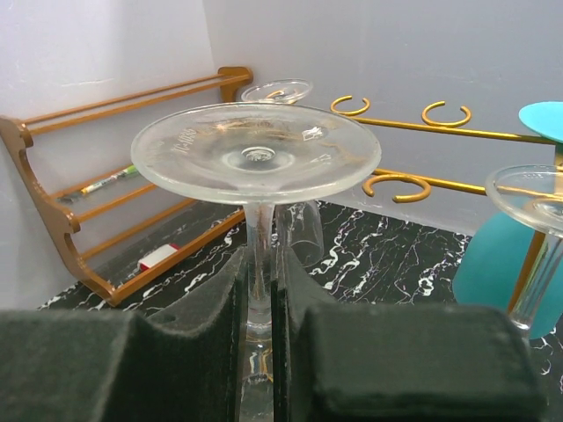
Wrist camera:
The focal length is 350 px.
Query: If I'm looking through this camera, how far away is the spot at [211, 39] (cm)? Just the number.
Result: 82.5
Query: How far back from the lens is the spot at [71, 151] (cm)? Just the number.
Result: 63.0
Query: Estimate how far the spot at [53, 194] lies from the spot at [71, 151] in the physical scene. [cm] Just the number.
Result: 8.5
Query: dist the orange wooden shelf at [54, 206] to the spot at [187, 14] (cm)? Just the number.
Result: 50.5
Query: distance from the spot at [211, 39] to the spot at [84, 213] (cm)? Just the number.
Result: 50.3
Query: Depth order question: does the spot at [187, 14] come after the spot at [53, 194] going away from the camera? (Y/N)
Result: Y
Query: Is the distance from the camera to the spot at [84, 213] smaller than the distance from the camera to the spot at [338, 217]? (Y/N)
Result: Y
Query: What depth would a depth sensor at the camera report for the orange wooden shelf at [54, 206] (cm)? Just the number.
Result: 54.0
